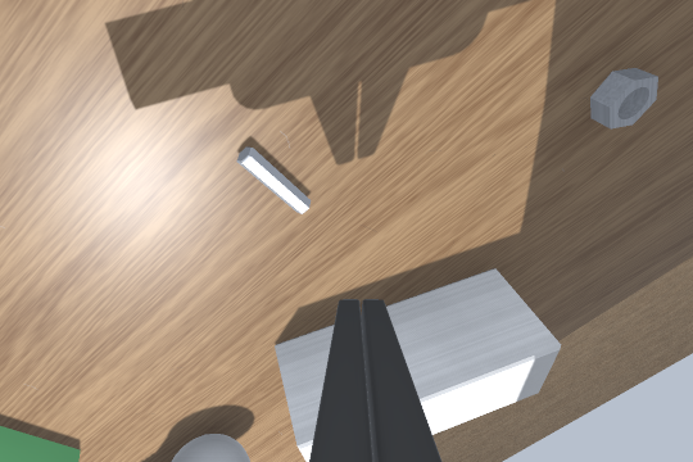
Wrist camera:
Only counting the approach direction, the surface at <23, 416> is forward of the fingertip plane by 0.7 cm.
The nut lies ahead of the gripper tips, along the gripper axis, by 7.0 cm.
Aligning the TCP with the block at <445, 352> requires a shift to the right.
In the gripper's forward direction, the gap from the tips to the block at <445, 352> measures 2.8 cm.
